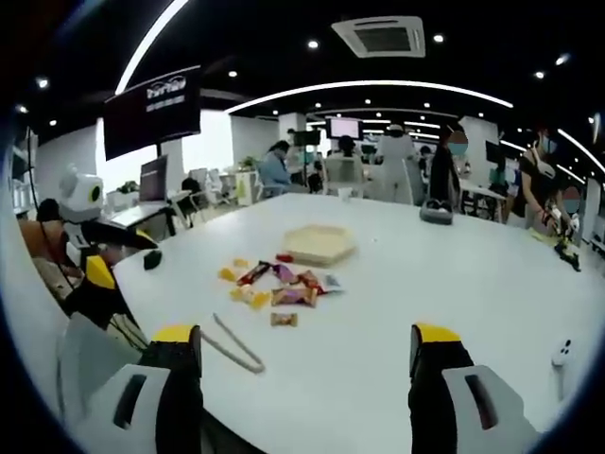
What is the distance between the spot at column 390, row 276 and the spot at column 146, row 244, measured point to point, in m?
Answer:
0.50
Which one's nearer, the spot at column 190, row 155 or the spot at column 415, row 123?
Answer:
spot at column 190, row 155
The spot at column 251, row 113 — depth, in m?
Answer:
5.10
How far back from the lens is the spot at column 409, row 89, in m?
Answer:
3.30
I'd like the distance from the camera to the spot at column 227, row 143. I need it in m.
Answer:
4.76
